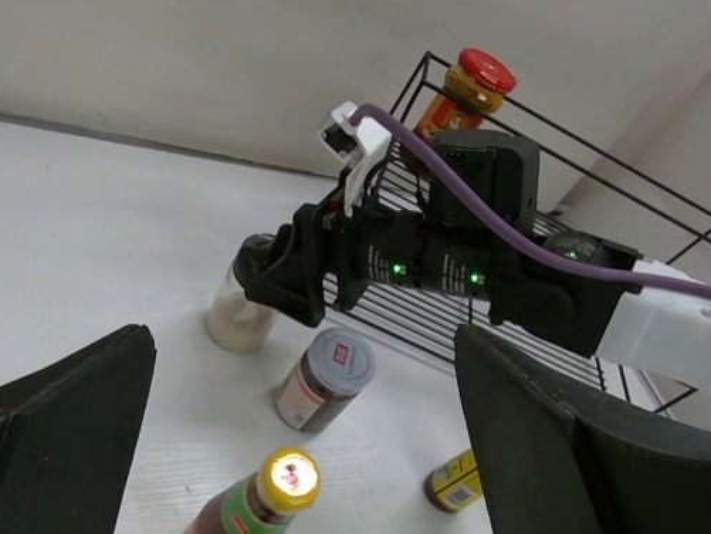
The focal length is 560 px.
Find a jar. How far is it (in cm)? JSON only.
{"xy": [335, 367], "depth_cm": 47.1}
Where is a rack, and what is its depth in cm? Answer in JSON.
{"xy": [423, 320], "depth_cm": 69.7}
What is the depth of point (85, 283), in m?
0.523
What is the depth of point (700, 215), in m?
0.857
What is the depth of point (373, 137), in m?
0.395
